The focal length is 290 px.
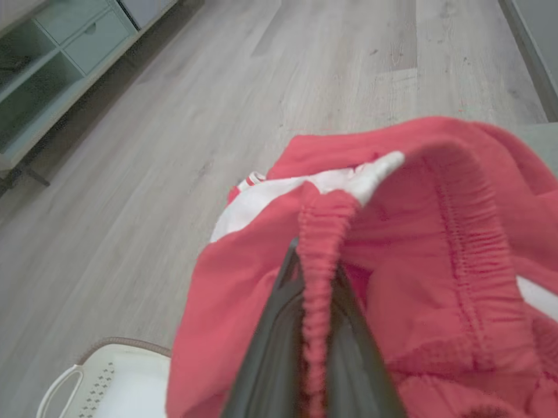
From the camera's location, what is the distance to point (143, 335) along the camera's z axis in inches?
26.91

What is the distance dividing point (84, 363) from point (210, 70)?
4.327 feet

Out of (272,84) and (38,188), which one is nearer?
(272,84)

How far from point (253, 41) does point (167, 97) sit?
0.503 meters

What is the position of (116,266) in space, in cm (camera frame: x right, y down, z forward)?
(-46.8, 16.9, 86.0)

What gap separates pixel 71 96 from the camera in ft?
4.602

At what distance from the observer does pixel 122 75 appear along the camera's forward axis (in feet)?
6.096

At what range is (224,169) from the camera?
934mm

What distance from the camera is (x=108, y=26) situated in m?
1.552

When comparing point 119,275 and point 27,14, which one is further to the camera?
point 27,14

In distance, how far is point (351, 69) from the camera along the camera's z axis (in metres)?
1.003

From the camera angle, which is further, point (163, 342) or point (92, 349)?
point (163, 342)

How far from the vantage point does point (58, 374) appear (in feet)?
2.349

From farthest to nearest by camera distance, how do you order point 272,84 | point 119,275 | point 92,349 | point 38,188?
point 38,188 > point 272,84 > point 119,275 > point 92,349

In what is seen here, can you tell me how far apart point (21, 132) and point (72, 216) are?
22.35 inches

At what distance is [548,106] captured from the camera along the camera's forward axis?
0.593 m

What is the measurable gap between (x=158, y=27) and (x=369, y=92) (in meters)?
2.038

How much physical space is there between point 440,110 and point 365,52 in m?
0.446

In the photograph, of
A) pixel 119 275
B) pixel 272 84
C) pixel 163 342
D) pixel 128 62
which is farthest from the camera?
pixel 128 62

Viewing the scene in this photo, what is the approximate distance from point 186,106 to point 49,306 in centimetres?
88.7

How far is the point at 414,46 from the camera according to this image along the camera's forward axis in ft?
3.114

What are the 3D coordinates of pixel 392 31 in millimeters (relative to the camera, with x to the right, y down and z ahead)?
(433, -685, 1062)

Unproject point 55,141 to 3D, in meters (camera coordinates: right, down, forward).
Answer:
(-1.181, -0.355, 1.612)
